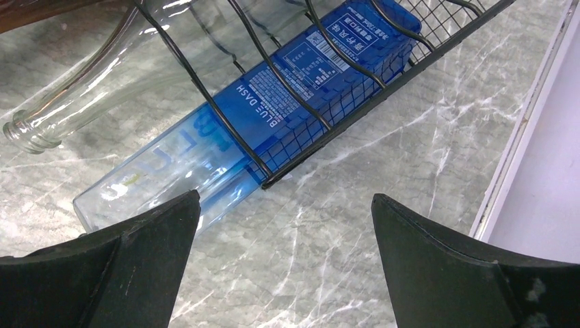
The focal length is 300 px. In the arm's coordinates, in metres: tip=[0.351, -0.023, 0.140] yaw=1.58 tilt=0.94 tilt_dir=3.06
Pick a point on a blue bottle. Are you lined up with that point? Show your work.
Blue bottle: pixel (273, 115)
Where the gripper would land, going straight down: (272, 192)
Offset right in the image ≈ -0.002 m
Offset up in the image ≈ 0.055 m
Image right, in the arm's axes = (cos(yaw), sin(yaw)) = (cos(1.58), sin(1.58)) = (-0.009, 1.000)
Image up, in the arm's axes = (-sin(yaw), cos(yaw)) = (-1.000, -0.009)
Move = offset right × image right + offset up × image up = -0.002 × (-0.009, 1.000) + 0.055 × (-1.000, -0.009) = (-0.055, -0.002) m
Target = tip + move = (0.351, -0.023) + (-0.055, -0.002) = (0.296, -0.025) m
Distance to move = √((-0.055)² + (-0.002)²) = 0.055 m
Lined up (within 0.02 m)? 0.055 ≥ 0.02, so no
